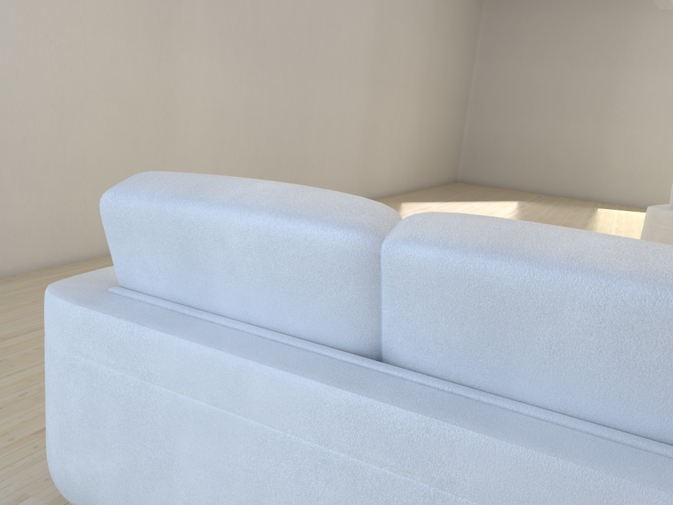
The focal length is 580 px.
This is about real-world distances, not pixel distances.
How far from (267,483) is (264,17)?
4344 mm

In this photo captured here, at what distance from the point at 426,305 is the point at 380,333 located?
14cm

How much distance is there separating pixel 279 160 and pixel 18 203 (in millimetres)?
2589

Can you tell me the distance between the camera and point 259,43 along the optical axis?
15.4ft

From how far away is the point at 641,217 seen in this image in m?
8.58

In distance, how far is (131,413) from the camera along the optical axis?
117 centimetres

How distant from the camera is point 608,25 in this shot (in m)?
9.73

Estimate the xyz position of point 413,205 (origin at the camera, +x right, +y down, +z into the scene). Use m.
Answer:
(0.97, -0.59, 7.35)

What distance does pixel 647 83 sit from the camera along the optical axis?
9.63 metres

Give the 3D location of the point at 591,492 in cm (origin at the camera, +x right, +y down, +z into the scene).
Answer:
(35, 33, 79)

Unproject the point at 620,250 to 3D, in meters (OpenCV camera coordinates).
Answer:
(0.42, 0.00, 0.86)

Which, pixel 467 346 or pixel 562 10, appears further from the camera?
pixel 562 10

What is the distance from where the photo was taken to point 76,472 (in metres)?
1.28

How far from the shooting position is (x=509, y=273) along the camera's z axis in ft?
2.83

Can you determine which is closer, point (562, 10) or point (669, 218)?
point (669, 218)

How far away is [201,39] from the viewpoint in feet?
13.4

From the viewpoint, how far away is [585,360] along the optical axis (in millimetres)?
863

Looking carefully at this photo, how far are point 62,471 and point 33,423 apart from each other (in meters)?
0.56

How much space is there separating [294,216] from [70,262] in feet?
9.34

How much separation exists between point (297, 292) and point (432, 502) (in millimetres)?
418

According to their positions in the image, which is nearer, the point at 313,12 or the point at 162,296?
the point at 162,296

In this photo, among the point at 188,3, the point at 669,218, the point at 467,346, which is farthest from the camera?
the point at 669,218

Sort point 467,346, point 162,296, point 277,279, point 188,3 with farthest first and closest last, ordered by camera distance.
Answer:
point 188,3, point 162,296, point 277,279, point 467,346
